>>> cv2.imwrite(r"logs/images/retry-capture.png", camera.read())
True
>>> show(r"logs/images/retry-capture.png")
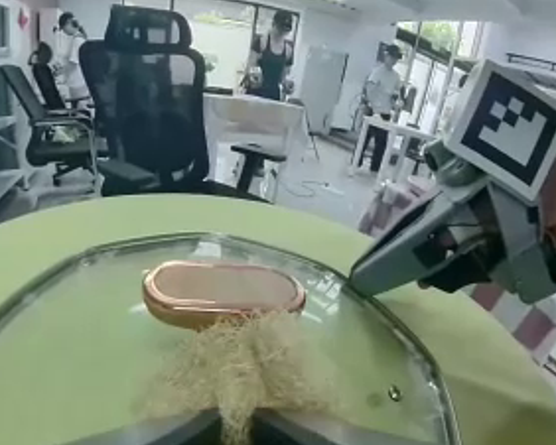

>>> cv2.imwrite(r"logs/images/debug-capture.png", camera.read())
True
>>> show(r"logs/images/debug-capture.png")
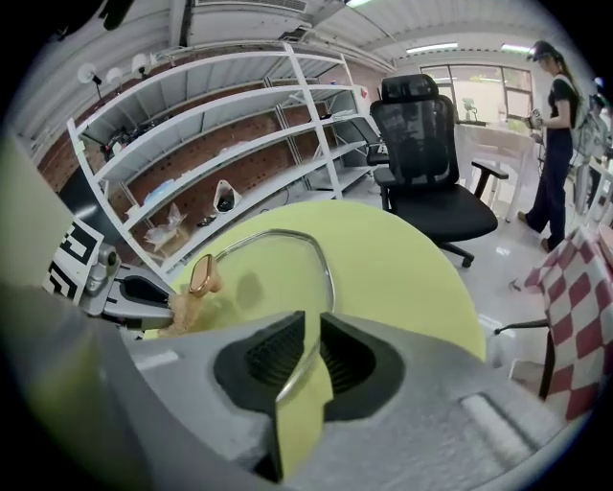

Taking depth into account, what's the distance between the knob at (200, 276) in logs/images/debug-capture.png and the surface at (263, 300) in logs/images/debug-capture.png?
about 8.7 centimetres
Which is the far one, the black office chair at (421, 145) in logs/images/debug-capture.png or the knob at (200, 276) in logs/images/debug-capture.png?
the black office chair
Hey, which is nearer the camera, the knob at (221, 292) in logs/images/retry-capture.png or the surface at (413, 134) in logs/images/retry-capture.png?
the knob at (221, 292) in logs/images/retry-capture.png
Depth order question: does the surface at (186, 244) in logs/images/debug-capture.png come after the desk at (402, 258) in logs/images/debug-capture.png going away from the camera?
yes
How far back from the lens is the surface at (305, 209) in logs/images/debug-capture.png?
about 35.2 centimetres
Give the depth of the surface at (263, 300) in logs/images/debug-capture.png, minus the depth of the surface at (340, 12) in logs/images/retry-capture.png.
-488.3 centimetres
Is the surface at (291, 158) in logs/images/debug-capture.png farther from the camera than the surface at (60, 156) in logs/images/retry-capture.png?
yes
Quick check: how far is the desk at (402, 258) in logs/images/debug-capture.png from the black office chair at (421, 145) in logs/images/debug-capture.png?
about 94.8 centimetres
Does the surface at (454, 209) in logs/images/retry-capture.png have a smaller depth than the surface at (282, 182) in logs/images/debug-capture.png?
yes
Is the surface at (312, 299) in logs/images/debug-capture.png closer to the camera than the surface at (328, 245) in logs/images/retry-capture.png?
yes
